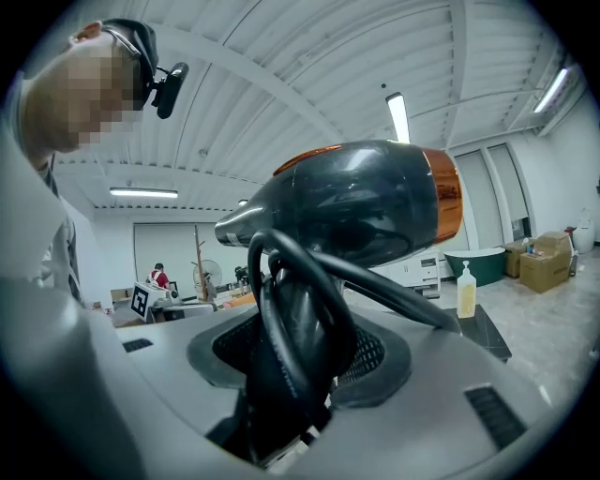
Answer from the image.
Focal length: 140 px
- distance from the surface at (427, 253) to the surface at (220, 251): 525 cm
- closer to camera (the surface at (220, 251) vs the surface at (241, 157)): the surface at (241, 157)
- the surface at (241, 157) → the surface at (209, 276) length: 288 cm
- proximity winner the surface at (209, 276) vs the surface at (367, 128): the surface at (367, 128)
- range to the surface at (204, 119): 114 cm
